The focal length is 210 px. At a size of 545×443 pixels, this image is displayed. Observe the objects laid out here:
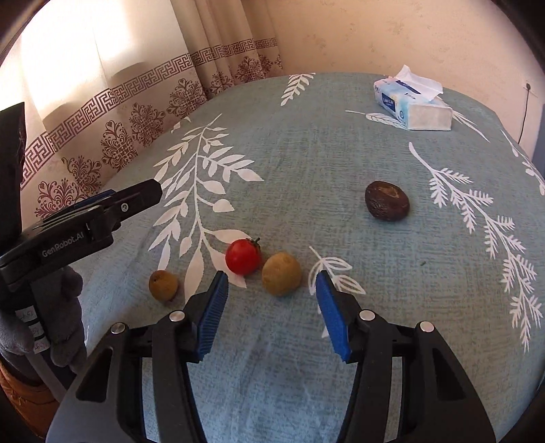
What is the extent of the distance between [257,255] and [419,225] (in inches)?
5.44

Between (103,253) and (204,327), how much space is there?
237mm

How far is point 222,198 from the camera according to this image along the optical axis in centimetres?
22.4

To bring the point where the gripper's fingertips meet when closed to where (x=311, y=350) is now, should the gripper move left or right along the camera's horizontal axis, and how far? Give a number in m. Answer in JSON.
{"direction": "right", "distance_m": 0.025}

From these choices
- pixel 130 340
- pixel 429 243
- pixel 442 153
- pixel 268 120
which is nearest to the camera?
pixel 130 340

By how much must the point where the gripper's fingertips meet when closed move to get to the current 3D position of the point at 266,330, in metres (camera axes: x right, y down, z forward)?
(-0.004, 0.035, -0.002)

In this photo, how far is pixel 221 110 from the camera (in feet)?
1.376

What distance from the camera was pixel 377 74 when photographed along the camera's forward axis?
35.1 cm

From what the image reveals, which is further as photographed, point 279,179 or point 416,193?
point 279,179

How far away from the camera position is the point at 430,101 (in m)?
0.192

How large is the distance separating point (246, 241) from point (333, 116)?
0.254 meters

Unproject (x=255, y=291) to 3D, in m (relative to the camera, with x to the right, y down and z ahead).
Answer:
(-0.011, 0.049, 0.148)

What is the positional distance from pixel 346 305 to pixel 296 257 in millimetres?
77

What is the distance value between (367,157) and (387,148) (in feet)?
0.118

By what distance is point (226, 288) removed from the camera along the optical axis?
0.368ft

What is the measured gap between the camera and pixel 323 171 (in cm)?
21.5

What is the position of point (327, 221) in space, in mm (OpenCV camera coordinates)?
(49, -2, 173)

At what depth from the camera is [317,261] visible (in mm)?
152

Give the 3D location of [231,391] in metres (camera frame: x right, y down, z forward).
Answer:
(-0.024, 0.107, 0.100)

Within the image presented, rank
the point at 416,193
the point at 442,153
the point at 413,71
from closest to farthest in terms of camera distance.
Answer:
the point at 416,193
the point at 442,153
the point at 413,71

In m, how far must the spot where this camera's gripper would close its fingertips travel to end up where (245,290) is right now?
0.031

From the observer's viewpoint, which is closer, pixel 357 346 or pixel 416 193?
pixel 357 346

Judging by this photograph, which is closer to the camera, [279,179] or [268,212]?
[268,212]

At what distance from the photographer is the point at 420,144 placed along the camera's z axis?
0.204 meters

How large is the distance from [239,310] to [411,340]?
113 mm

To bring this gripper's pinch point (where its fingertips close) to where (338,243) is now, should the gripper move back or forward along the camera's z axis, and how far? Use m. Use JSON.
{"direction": "forward", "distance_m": 0.028}

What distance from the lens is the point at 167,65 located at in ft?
1.307
